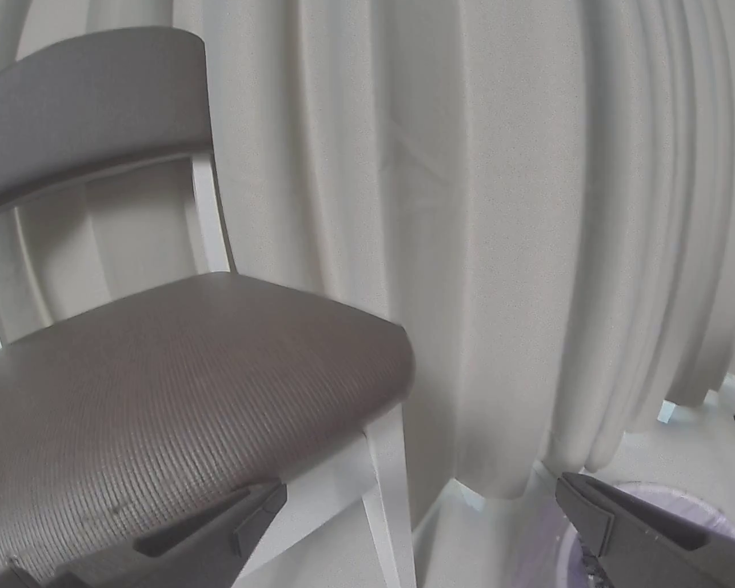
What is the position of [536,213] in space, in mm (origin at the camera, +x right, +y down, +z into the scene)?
(186, -96, 299)

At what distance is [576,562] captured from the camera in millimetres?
150

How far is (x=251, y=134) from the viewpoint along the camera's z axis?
310 mm

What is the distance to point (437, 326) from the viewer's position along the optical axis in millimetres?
351

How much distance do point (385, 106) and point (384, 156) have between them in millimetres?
44

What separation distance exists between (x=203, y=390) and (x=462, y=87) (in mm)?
386

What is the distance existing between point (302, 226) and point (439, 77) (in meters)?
0.22

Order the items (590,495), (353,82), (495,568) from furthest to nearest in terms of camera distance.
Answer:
1. (495,568)
2. (353,82)
3. (590,495)

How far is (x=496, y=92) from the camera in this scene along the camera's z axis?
0.947 feet

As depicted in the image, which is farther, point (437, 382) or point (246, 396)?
point (437, 382)

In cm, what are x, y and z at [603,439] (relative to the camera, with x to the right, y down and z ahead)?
(42.7, 25.8, 39.2)

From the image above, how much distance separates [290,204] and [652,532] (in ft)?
1.22

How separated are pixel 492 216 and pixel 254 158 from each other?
0.28 metres

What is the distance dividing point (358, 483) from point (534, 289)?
292 mm

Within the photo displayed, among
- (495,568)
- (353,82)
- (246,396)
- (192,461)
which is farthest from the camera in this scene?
(495,568)

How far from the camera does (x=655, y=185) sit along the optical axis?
268 millimetres

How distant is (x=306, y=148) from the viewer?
0.34 m

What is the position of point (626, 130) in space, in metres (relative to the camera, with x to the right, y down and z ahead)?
(0.303, -0.215, 0.258)

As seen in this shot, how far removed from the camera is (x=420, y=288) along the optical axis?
1.016 feet

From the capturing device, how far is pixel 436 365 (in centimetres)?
36.5

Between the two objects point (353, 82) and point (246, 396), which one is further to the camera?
point (353, 82)

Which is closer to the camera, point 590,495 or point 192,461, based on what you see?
point 590,495

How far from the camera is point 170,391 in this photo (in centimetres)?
11.4
